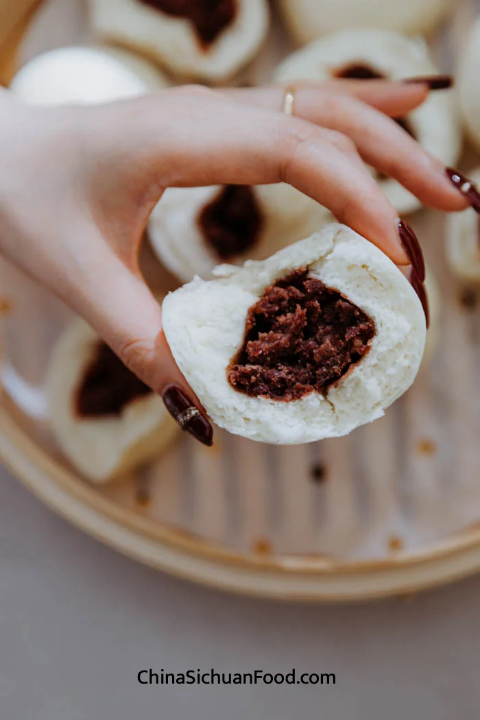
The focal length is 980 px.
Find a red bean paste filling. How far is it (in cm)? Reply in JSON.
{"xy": [300, 340], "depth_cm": 28.2}
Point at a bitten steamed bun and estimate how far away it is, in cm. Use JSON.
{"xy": [300, 339], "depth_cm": 28.2}
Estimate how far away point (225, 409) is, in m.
0.279
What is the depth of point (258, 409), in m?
0.278
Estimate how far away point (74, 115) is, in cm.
32.6
